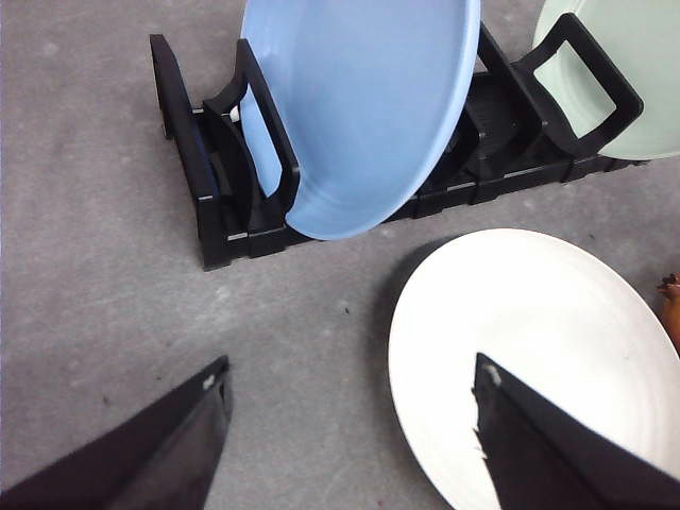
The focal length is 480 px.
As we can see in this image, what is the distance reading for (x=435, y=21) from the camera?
0.735ft

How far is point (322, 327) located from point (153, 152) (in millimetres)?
173

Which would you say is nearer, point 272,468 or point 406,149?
point 406,149

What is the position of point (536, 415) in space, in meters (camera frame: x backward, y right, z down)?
(-0.095, 0.036, 0.032)

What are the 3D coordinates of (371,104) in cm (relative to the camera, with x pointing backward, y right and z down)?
(-27.2, 1.0, -8.5)

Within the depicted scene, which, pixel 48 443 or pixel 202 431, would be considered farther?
pixel 48 443

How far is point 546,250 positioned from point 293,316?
0.636 ft

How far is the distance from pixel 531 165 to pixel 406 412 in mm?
225

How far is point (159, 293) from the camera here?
11.69 inches

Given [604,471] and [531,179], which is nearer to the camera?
[604,471]

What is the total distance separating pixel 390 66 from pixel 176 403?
211mm

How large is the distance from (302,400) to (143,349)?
96mm

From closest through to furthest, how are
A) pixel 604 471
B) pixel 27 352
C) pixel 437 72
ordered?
pixel 604 471 → pixel 437 72 → pixel 27 352

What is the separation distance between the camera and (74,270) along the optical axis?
0.292m

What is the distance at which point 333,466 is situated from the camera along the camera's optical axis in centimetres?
27.4

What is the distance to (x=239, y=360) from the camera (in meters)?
0.289

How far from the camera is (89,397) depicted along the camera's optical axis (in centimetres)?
26.3

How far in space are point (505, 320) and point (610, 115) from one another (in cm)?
18.9

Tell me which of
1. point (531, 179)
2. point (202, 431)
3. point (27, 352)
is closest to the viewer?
point (202, 431)

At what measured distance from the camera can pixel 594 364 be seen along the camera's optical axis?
33.8 centimetres

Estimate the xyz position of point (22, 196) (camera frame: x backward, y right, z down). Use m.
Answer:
(-0.306, -0.209, -0.037)

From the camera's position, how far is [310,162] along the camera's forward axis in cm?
32.4

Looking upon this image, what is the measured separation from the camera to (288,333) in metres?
0.304
